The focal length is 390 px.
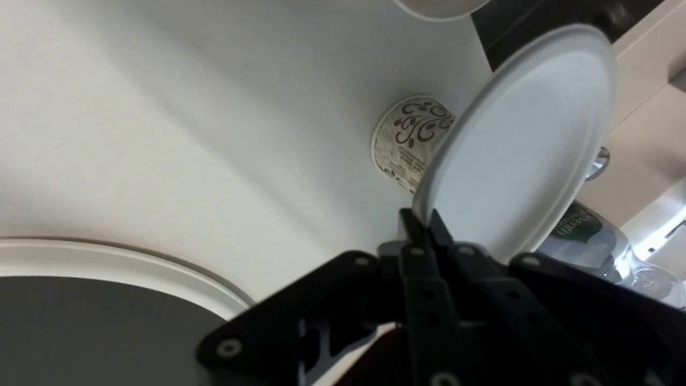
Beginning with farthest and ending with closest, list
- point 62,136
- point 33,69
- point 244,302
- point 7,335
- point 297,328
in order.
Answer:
point 244,302
point 7,335
point 62,136
point 33,69
point 297,328

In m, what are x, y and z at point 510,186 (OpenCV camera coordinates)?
(0.083, -0.004, 0.197)

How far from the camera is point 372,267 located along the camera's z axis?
12.0cm

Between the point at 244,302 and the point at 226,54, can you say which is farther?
the point at 244,302

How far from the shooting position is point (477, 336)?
9.1 centimetres

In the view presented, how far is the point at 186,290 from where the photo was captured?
14.37 inches

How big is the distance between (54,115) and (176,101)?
7.4 centimetres

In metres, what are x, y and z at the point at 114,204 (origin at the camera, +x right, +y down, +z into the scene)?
(-0.179, 0.008, 0.305)

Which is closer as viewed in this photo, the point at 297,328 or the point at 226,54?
the point at 297,328

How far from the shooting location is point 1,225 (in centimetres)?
28.1

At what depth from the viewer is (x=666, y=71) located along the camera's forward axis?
1.634ft

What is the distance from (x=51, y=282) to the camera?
0.990 ft

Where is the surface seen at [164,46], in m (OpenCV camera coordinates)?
(-0.119, -0.098, 0.260)

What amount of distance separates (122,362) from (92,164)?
200 mm

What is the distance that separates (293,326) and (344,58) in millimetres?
263

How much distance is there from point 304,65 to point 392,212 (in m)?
0.197

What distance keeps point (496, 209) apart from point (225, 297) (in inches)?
11.61

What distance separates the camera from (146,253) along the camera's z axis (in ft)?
1.120

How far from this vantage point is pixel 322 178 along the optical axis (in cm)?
37.3

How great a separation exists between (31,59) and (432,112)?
0.287 metres

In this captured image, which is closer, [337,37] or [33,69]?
[33,69]

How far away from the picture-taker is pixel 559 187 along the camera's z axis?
0.209 meters

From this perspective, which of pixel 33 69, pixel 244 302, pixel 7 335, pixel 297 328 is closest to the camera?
pixel 297 328
